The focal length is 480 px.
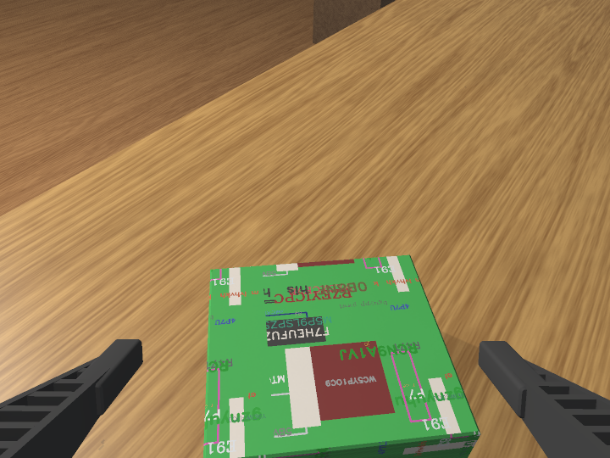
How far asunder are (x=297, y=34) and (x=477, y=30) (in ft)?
7.677

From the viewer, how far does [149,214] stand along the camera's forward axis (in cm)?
29.1

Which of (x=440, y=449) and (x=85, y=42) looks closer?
(x=440, y=449)

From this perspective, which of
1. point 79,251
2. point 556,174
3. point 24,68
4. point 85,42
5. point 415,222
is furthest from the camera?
point 85,42

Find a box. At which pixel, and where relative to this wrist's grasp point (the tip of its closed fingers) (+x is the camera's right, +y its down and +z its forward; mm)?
(330, 365), offset (8, 14, 37)

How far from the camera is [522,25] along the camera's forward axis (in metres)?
0.547

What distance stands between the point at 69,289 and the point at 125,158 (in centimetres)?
12.0

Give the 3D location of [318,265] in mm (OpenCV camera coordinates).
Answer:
(6, 15, 206)

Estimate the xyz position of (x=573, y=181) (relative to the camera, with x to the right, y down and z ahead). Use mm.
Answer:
(179, -31, 323)

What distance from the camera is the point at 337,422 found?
0.505 feet

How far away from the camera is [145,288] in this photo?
0.247 metres

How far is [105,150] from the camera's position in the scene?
5.864 feet

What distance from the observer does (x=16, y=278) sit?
0.250 meters

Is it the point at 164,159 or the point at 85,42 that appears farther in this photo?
the point at 85,42

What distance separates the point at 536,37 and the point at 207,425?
1.748 ft

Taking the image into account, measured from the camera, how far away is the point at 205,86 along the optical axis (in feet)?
7.183

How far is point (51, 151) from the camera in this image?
1777mm

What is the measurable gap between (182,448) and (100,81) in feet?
7.661
